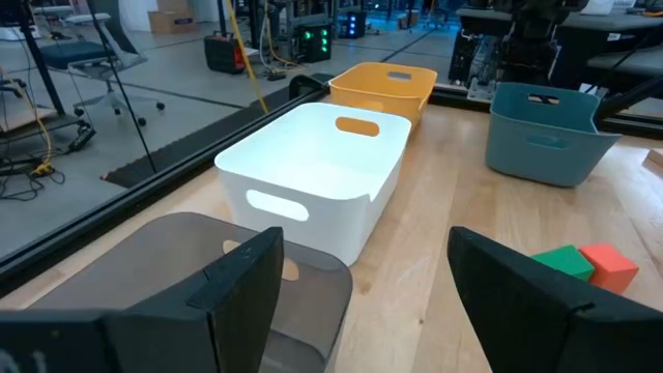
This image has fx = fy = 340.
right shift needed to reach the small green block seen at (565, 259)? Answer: yes
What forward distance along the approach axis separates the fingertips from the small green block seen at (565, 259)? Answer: 5.8 inches forward.
